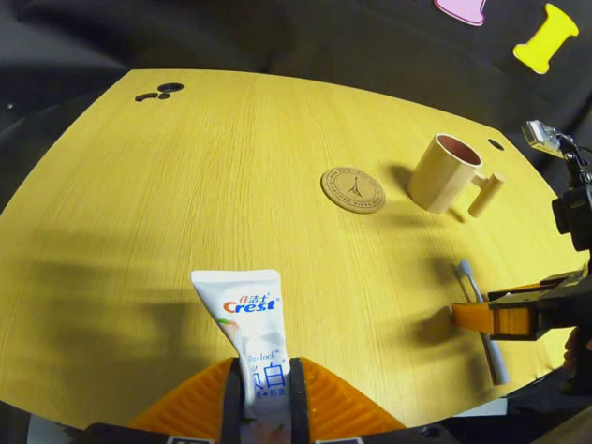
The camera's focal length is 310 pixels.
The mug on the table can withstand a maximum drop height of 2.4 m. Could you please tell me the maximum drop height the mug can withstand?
2.4 m

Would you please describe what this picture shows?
A gripper holds a Crest tube over a light wooden table with a mug, a coaster and a toothbrush on it, while another gripper reaches in from the right.

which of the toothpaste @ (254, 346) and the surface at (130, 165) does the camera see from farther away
The surface at (130, 165)

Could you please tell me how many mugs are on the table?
There is one mug on the table.

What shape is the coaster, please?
The coaster is round.

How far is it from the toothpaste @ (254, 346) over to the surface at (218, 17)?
68.5 cm

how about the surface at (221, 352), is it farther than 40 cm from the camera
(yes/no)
No

